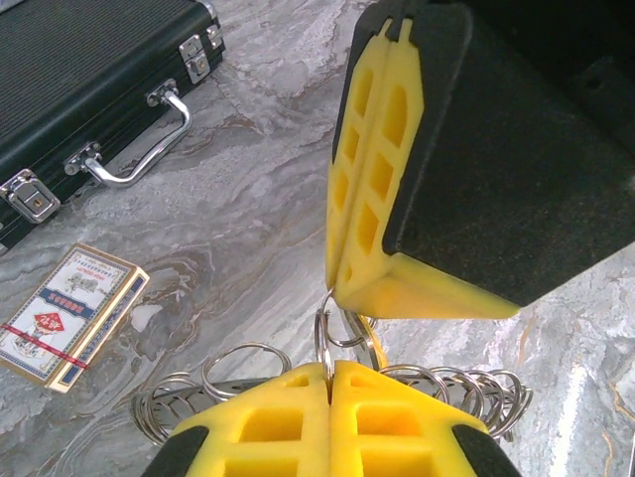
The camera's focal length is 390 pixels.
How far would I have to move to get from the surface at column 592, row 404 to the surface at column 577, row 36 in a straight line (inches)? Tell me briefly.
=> They're about 9.2 in apart.
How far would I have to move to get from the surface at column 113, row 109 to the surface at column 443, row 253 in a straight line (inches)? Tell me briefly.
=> They're about 13.6 in apart.
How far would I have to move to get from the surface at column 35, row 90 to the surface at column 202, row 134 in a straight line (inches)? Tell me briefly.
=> They're about 5.2 in apart.
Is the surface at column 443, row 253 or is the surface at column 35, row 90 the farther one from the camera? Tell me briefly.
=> The surface at column 35, row 90, I'd say.
